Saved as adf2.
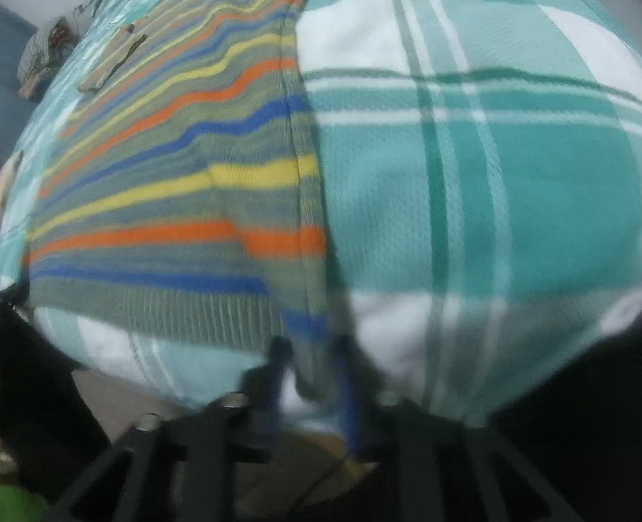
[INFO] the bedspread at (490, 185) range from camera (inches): 3.0
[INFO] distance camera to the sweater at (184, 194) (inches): 4.7
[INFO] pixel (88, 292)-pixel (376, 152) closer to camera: pixel (376, 152)
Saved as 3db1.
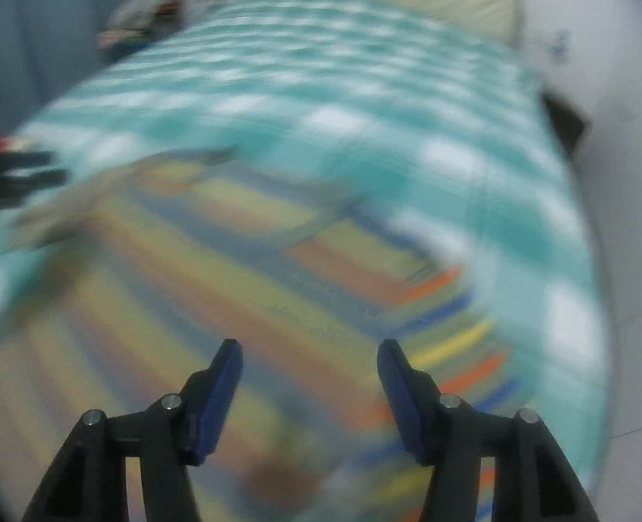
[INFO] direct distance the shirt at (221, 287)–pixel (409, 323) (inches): 6.0
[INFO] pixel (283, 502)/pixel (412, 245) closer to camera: pixel (283, 502)
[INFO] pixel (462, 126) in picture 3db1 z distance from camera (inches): 15.3
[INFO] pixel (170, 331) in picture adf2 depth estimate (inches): 4.8
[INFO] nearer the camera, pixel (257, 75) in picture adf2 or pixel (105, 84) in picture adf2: pixel (257, 75) in picture adf2
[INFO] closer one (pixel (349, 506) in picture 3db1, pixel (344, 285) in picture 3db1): pixel (349, 506) in picture 3db1
